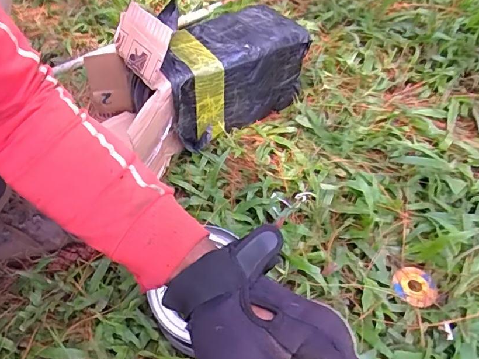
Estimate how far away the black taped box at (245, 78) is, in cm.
70.0
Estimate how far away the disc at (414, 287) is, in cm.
52.7
